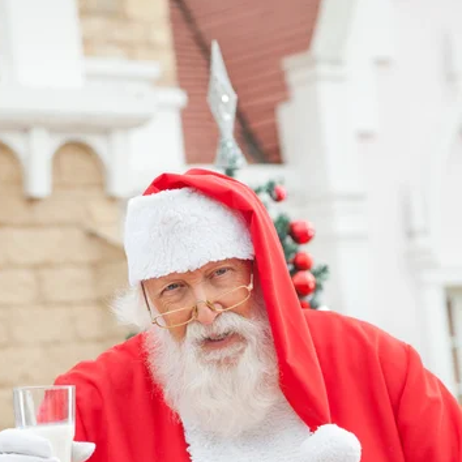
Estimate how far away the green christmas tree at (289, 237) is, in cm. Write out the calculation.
Edge pixels: (268, 181), (320, 306)
Actual size: about 37.9 cm
Apparent size = sqrt((320 - 268)^2 + (306 - 181)^2) = 135 px
Focal length: about 1360 px
Distance from the camera = focal length * actual size / apparent size = 1360 * 37.9 / 135 = 381.8 cm
